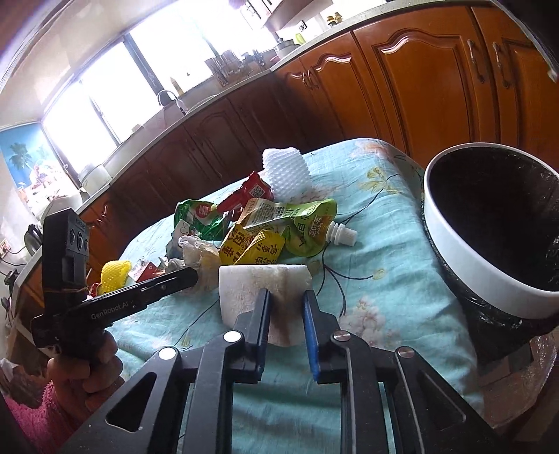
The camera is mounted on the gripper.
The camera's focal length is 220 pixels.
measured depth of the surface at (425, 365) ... 2.3 inches.
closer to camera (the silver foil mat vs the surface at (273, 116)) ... Silver foil mat not visible.
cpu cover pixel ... No cpu cover visible.
